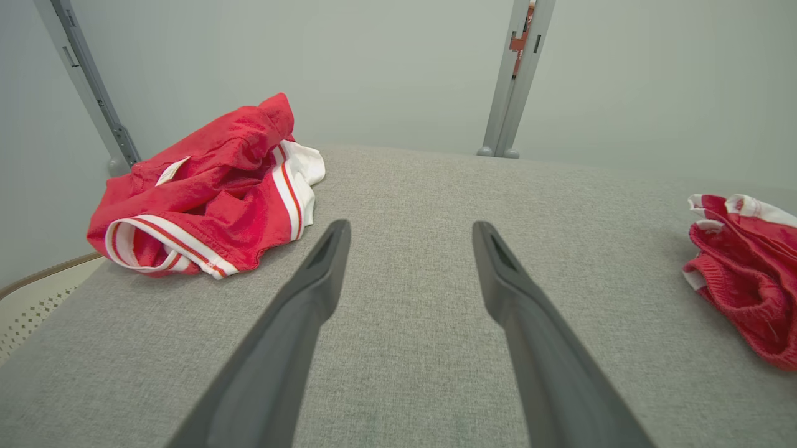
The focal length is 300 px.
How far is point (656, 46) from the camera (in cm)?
61.6
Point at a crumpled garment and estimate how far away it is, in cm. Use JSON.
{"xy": [212, 193], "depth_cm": 25.3}
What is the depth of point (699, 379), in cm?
18.9
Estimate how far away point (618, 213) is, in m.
0.328
